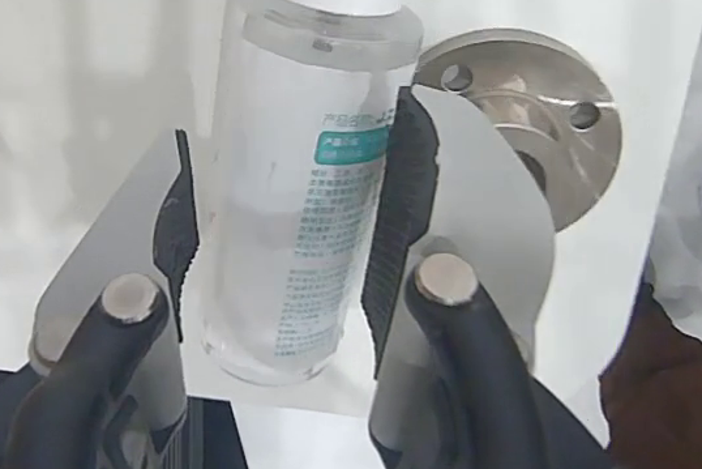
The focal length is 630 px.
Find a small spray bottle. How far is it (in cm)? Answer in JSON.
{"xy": [324, 47], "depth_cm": 11.4}
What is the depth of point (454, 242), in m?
0.095
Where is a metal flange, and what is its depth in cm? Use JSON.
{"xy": [533, 85], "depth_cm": 14.0}
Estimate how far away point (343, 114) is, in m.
0.118
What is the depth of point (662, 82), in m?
0.140
